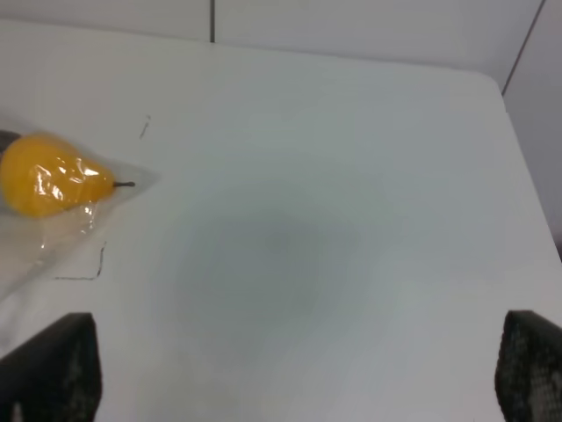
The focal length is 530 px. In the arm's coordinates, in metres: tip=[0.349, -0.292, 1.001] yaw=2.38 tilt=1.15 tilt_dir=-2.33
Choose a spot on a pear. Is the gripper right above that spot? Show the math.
Pear: pixel (47, 179)
Going straight down, the gripper lands: below the image
Error right in the image ≈ -0.196 m
Error up in the image ≈ 0.285 m
Image right, in the arm's axes = (cos(yaw), sin(yaw)) = (cos(2.38), sin(2.38)) = (-0.724, 0.690)
Image up, in the arm's axes = (-sin(yaw), cos(yaw)) = (-0.690, -0.724)
Move = error right * image right + error up * image up = -0.196 * (-0.724, 0.690) + 0.285 * (-0.690, -0.724) = (-0.055, -0.342) m
New position = tip + move = (0.349, -0.292) + (-0.055, -0.342) = (0.294, -0.634) m
Length of the move = sqrt((-0.055)^2 + (-0.342)^2) = 0.346 m
Lined up (within 0.02 m)? 0.346 >= 0.02, so no
